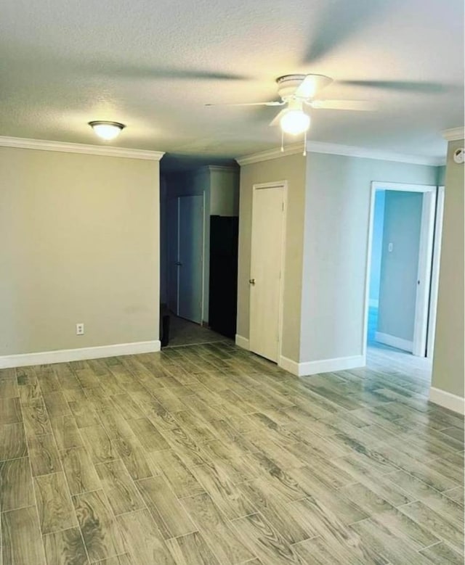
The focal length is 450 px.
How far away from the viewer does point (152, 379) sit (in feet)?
14.9

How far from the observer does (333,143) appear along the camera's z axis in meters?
4.47

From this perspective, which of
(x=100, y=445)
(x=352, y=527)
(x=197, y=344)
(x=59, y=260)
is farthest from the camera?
(x=197, y=344)

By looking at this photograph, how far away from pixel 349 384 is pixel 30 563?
3.30 m

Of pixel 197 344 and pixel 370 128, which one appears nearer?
pixel 370 128

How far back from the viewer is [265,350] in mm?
5297

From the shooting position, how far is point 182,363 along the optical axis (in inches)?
201

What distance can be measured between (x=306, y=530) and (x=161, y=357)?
10.8 feet

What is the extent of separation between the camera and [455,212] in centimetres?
382

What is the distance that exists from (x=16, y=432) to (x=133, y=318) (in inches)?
88.0

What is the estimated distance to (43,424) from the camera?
11.3 ft

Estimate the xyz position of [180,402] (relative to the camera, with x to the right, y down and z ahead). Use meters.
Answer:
(-0.46, 1.07, 3.95)

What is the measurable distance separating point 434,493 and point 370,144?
3181mm

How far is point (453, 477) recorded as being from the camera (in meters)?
2.84

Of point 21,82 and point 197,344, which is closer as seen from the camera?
point 21,82

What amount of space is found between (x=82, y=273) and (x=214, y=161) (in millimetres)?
2309

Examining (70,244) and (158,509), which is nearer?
(158,509)

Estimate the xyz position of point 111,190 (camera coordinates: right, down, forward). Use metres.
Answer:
(-1.38, -1.06, 5.11)

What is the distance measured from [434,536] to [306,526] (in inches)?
25.8

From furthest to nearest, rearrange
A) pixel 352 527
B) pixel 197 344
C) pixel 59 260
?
1. pixel 197 344
2. pixel 59 260
3. pixel 352 527

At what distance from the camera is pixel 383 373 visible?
4.96 metres

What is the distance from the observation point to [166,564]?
80.7 inches

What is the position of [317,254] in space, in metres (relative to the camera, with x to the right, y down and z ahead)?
(0.89, -0.29, 4.69)
